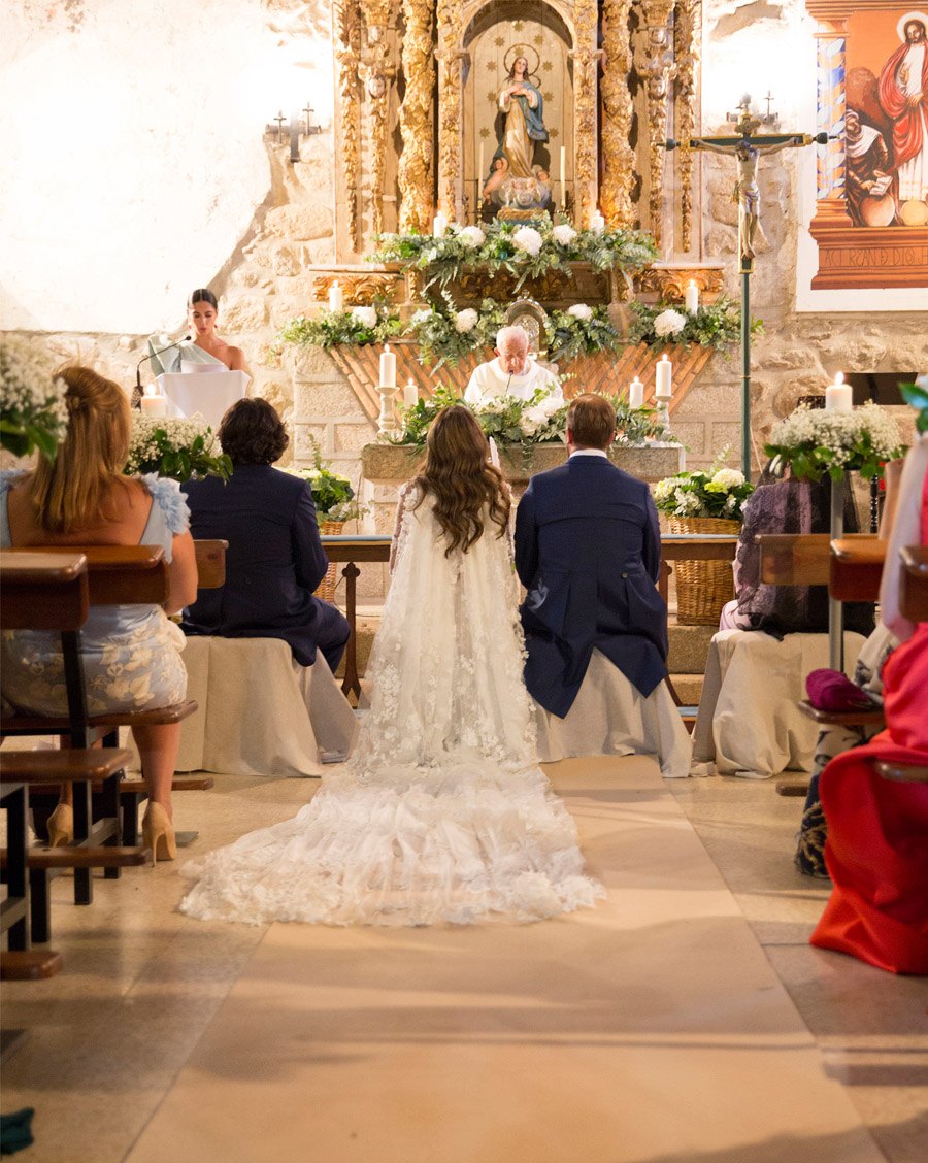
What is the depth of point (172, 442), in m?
4.91
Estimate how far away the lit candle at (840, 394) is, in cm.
498.8
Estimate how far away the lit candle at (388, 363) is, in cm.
725.8
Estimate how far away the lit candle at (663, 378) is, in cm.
744.5
